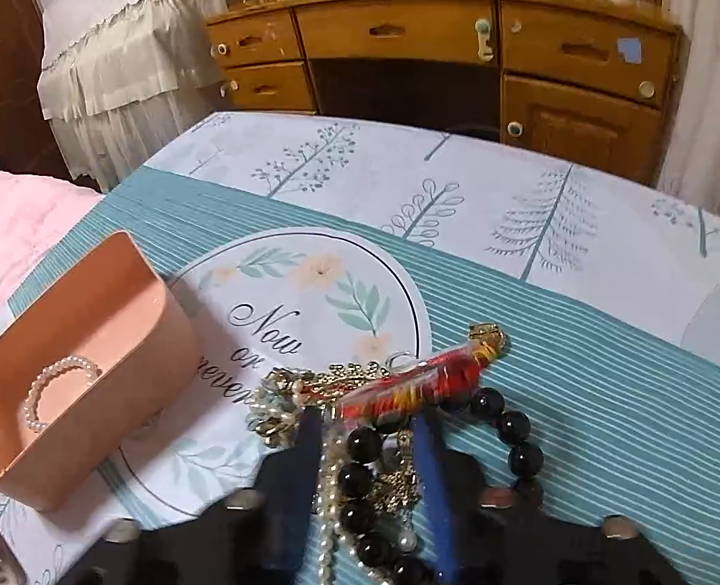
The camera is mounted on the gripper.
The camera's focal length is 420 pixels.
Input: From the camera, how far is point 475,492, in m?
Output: 0.08
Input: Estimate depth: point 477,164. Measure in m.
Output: 0.33
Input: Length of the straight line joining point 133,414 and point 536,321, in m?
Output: 0.24
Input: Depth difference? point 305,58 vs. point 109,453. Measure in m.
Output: 0.92
